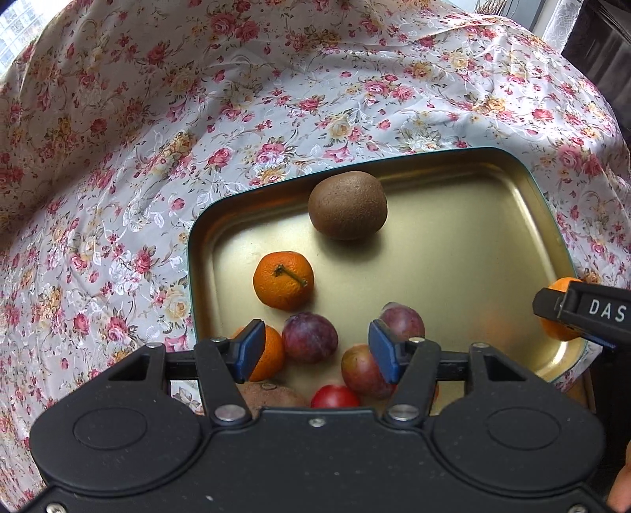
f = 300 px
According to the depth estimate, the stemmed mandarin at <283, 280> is 20 cm from the camera.
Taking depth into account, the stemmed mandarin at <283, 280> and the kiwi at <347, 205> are 7 cm apart.
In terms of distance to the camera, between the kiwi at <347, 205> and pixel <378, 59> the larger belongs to pixel <378, 59>.
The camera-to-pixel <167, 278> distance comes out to 23 cm.
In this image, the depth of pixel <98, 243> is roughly 25 cm.
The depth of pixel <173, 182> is 27 cm.
